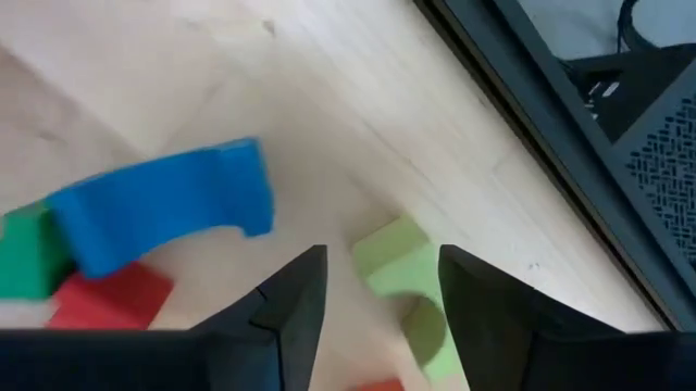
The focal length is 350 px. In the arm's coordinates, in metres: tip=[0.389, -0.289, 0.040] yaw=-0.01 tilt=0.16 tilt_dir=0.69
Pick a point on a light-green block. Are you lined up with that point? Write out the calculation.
Light-green block: pixel (394, 261)
Going straight down, the gripper lands at: (362, 217)
Error right in the picture ~ 0.008 m
Error up in the picture ~ -0.011 m
Picture right, in the arm's axes = (cos(yaw), sin(yaw)) = (cos(-0.01), sin(-0.01)) = (1.000, -0.010)
Picture up, in the arm's axes = (-sin(yaw), cos(yaw)) = (0.010, 1.000)
Move = error right * picture right + error up * picture up = 0.008 * (1.000, -0.010) + (-0.011) * (0.010, 1.000) = (0.008, -0.011) m
New position = tip + move = (0.389, -0.289) + (0.008, -0.011) = (0.397, -0.300) m
Length of the move = sqrt(0.008**2 + (-0.011)**2) = 0.014 m
Lined up (within 0.02 m)? 0.014 < 0.02, so yes
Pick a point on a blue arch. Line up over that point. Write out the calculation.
Blue arch: pixel (163, 212)
Going straight down, the gripper lands at: (362, 217)
Error right in the picture ~ -0.073 m
Error up in the picture ~ 0.010 m
Picture right, in the arm's axes = (cos(yaw), sin(yaw)) = (cos(-0.01), sin(-0.01)) = (1.000, -0.010)
Picture up, in the arm's axes = (-sin(yaw), cos(yaw)) = (0.010, 1.000)
Move = error right * picture right + error up * picture up = -0.073 * (1.000, -0.010) + 0.010 * (0.010, 1.000) = (-0.073, 0.011) m
New position = tip + move = (0.389, -0.289) + (-0.073, 0.011) = (0.316, -0.278) m
Length of the move = sqrt((-0.073)**2 + 0.011**2) = 0.074 m
Lined up before the move (within 0.02 m)? 0.074 >= 0.02, so no
